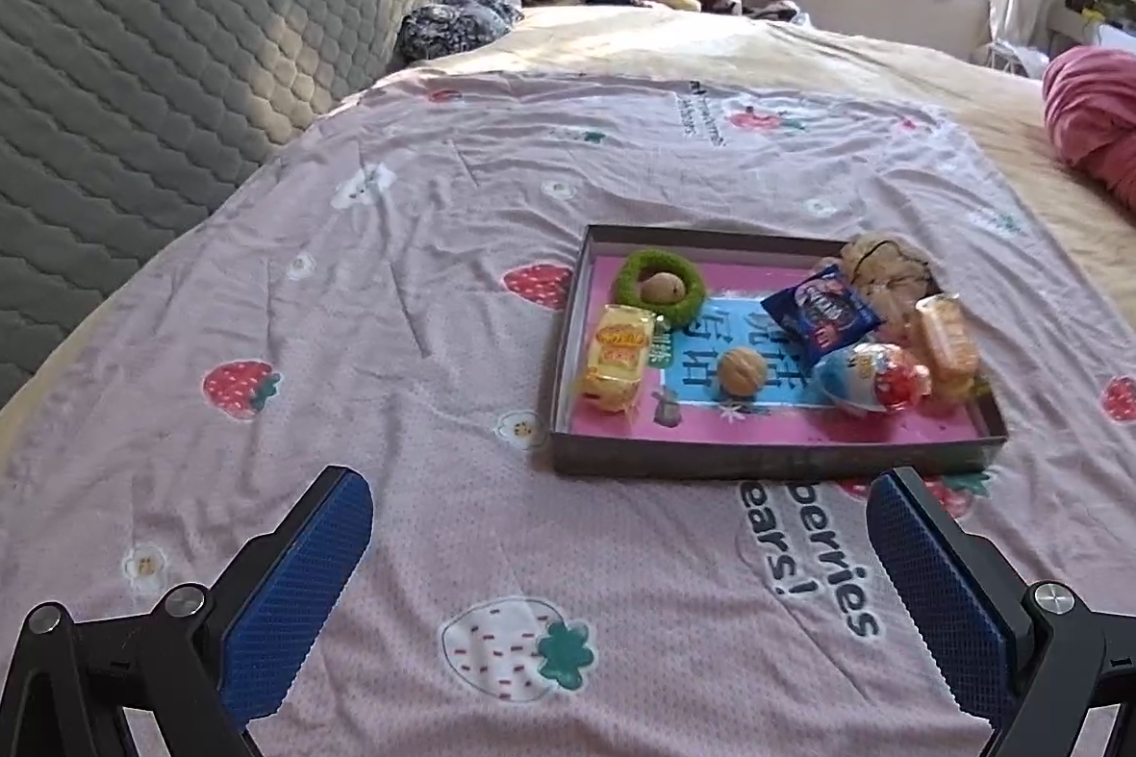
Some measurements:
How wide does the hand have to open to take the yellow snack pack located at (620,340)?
40 mm.
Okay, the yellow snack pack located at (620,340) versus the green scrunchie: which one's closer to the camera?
The yellow snack pack.
